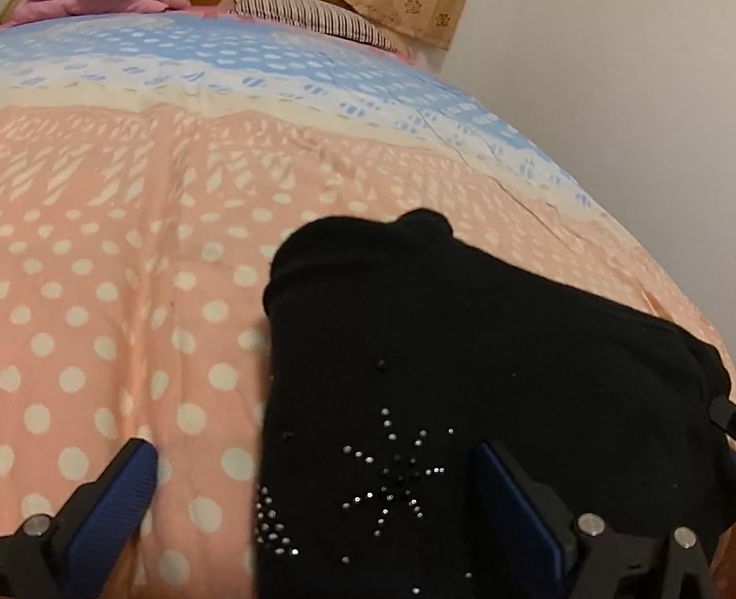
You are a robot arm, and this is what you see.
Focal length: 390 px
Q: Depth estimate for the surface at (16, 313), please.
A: ~10 cm.
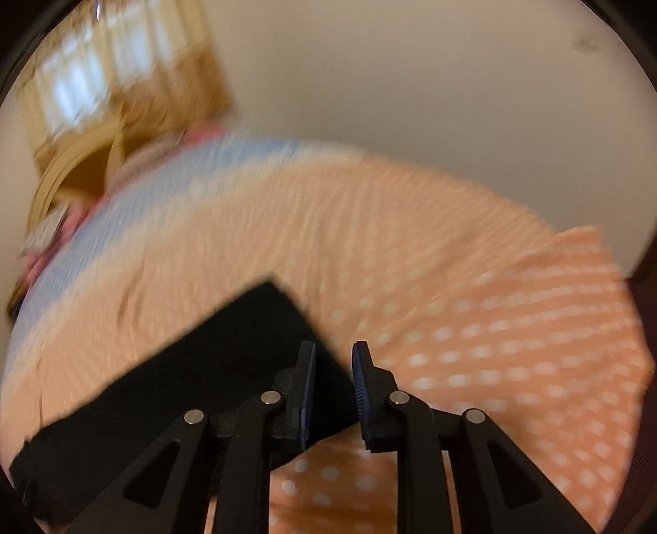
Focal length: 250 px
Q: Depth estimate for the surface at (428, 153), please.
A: ~105 cm.
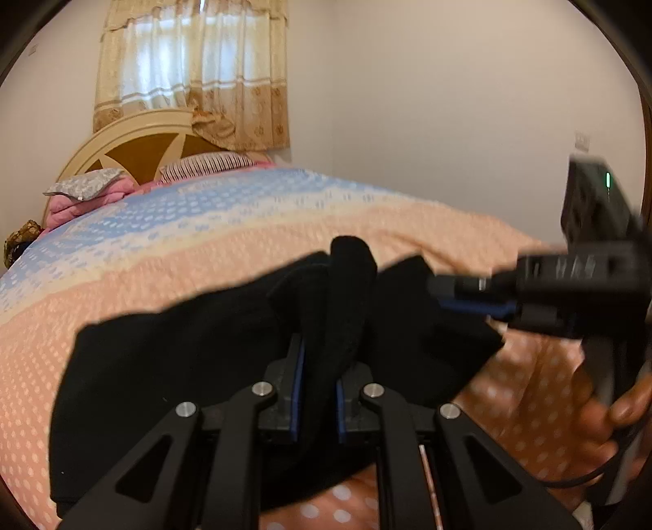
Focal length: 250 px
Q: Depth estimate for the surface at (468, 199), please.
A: ~125 cm.
